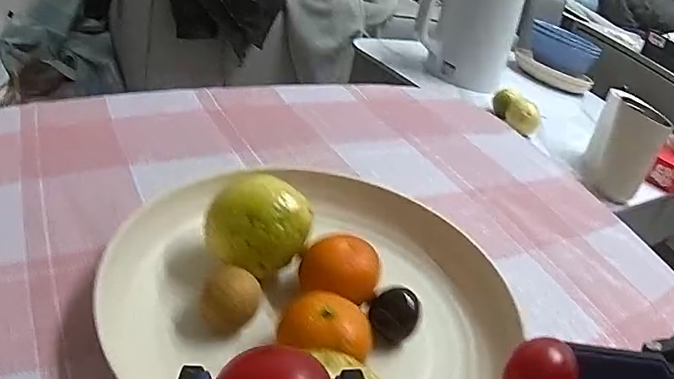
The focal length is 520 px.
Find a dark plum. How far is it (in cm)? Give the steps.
Position in the image: (393, 314)
Edge pixels: (386, 289), (405, 340)
Size in pixels = √((405 − 386)² + (340 − 289)²) = 54 px
Actual size ≈ 2.4 cm
Distance = focal length × actual size / size in pixels = 520 × 2.4 / 54 = 23.1 cm
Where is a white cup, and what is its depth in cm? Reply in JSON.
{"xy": [626, 143], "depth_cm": 60.2}
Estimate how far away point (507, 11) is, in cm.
79.6
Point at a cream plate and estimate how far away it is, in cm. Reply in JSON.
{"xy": [445, 275], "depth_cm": 26.9}
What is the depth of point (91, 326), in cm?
21.7
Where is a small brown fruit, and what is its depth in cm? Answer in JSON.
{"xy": [231, 298], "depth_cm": 20.9}
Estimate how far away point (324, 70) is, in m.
1.244
